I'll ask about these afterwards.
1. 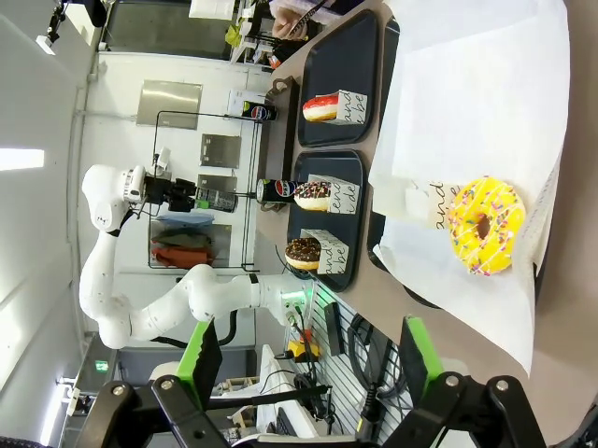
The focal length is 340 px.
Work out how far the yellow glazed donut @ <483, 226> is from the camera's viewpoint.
around 29.9 cm
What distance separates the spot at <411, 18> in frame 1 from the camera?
around 40.1 cm
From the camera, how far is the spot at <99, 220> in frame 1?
around 78.5 cm
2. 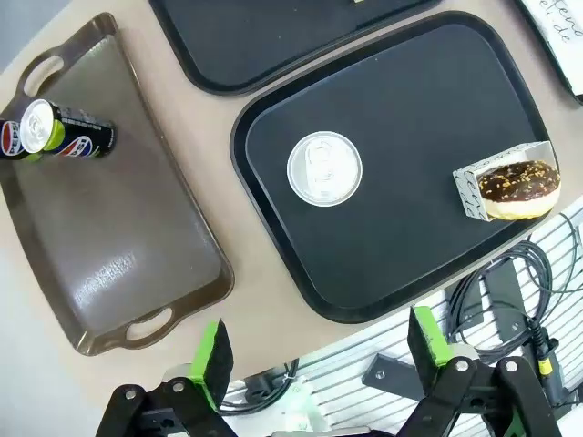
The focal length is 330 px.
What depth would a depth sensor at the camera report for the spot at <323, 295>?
around 35.6 cm
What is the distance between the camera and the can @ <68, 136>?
around 26.2 cm
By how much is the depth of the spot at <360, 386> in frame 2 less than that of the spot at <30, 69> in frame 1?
159.4 cm
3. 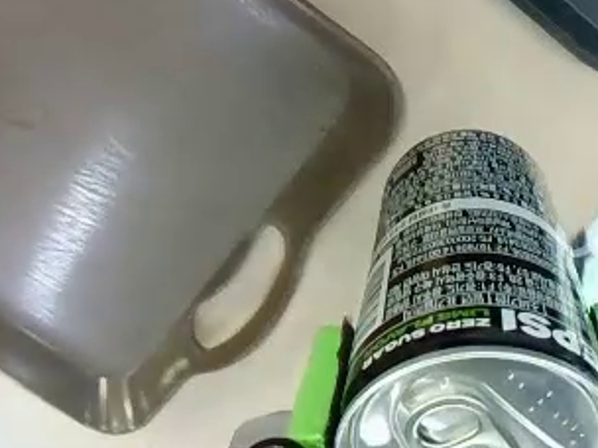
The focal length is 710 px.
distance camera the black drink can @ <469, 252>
around 13.2 cm
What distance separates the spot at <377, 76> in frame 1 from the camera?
around 52.5 cm
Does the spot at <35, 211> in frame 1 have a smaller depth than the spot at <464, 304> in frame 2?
no
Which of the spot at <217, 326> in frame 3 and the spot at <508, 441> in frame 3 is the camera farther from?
the spot at <217, 326> in frame 3
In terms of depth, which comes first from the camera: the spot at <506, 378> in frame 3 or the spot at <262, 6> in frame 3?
the spot at <506, 378> in frame 3
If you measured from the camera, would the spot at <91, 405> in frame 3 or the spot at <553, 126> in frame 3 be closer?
the spot at <553, 126> in frame 3
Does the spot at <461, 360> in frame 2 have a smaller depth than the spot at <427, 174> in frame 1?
yes
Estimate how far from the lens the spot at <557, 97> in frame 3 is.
around 29.3 cm
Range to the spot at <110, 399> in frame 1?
around 8.1 cm
